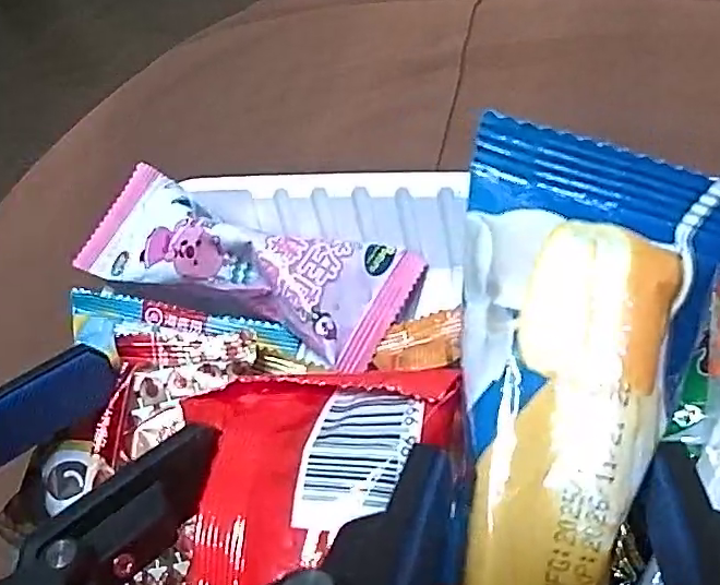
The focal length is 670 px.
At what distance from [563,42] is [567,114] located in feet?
0.149

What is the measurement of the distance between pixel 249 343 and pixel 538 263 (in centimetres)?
10.2

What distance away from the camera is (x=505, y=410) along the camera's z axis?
10.6cm

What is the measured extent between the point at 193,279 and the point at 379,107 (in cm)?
14.3

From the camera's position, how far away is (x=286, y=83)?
1.085ft

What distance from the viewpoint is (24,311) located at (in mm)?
327

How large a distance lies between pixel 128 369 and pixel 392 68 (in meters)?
0.189

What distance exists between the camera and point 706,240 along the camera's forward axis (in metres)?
0.119

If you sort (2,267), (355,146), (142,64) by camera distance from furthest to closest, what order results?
(142,64) > (2,267) > (355,146)

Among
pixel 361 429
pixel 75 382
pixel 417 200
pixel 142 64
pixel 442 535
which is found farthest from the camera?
pixel 142 64

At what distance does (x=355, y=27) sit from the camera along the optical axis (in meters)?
0.331

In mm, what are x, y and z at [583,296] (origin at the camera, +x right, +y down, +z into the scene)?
(37, 1, 108)

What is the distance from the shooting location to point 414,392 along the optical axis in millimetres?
132

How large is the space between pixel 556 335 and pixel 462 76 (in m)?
0.204

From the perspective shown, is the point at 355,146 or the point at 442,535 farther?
the point at 355,146

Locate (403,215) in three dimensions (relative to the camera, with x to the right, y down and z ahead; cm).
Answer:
(1.4, -2.5, 21.7)

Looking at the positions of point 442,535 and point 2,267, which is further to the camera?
point 2,267

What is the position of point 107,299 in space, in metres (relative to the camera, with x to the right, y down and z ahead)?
(-0.077, 0.002, 0.193)

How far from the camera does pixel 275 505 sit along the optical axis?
0.407 ft

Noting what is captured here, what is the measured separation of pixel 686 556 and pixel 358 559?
46 mm

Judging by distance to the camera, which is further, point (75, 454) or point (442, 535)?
point (75, 454)

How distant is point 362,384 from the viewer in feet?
0.448

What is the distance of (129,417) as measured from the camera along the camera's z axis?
0.603 feet
